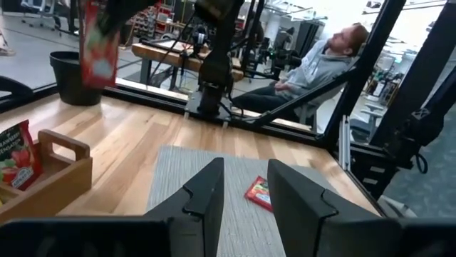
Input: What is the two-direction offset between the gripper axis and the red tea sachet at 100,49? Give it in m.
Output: 0.144 m to the left and 0.054 m up
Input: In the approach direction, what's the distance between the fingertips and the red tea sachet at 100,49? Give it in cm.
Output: 15.4 cm
